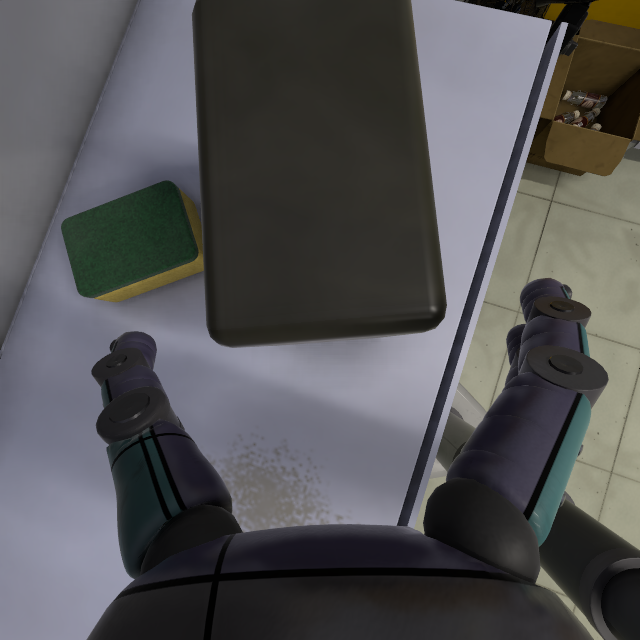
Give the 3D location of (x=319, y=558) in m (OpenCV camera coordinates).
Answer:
(0.000, 0.025, 0.029)

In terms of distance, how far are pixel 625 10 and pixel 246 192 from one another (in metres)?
2.02

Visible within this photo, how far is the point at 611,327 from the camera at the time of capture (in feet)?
4.13

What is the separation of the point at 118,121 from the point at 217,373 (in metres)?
0.24

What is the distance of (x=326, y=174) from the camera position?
9.1 centimetres

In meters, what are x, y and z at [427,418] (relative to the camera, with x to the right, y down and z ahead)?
(0.082, 0.075, 0.217)

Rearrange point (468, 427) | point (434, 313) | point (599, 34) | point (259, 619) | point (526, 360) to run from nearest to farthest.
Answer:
1. point (259, 619)
2. point (526, 360)
3. point (434, 313)
4. point (468, 427)
5. point (599, 34)

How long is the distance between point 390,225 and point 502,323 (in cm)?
145.0

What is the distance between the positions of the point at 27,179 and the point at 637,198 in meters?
2.03

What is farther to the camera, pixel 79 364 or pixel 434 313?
pixel 79 364

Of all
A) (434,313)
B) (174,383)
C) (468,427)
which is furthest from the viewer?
(468,427)

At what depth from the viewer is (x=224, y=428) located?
8.95 inches

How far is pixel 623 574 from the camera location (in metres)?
0.34

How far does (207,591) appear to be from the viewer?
2.8 centimetres

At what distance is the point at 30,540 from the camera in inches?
9.12

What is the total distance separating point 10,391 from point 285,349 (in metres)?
0.24

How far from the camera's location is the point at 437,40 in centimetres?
24.0

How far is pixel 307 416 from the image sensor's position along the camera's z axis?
223 millimetres

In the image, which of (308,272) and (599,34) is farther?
(599,34)

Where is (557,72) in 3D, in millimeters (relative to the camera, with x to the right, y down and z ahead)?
(935, -974, 1120)

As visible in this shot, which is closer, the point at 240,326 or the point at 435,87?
the point at 240,326

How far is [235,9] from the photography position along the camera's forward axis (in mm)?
98

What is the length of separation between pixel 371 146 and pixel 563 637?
106 mm
